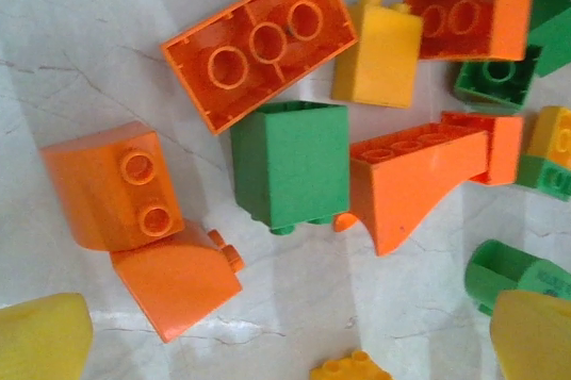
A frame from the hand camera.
**Question:** Compute the lateral displacement of the long orange brick at (259, 43) from the center of the fingertips. Reply in plain English.
**Answer:** My estimate is 1.0 centimetres to the left.

**Question:** Robot, how far forward along the gripper's pointing direction is the green cube-shaped brick at (291, 164) from your fingertips? Reply in plain English.
**Answer:** Looks like 5.4 centimetres.

**Question:** How much more forward travel do the fingers need to be level with the long orange brick at (259, 43)? Reply in plain English.
**Answer:** Still 7.5 centimetres.

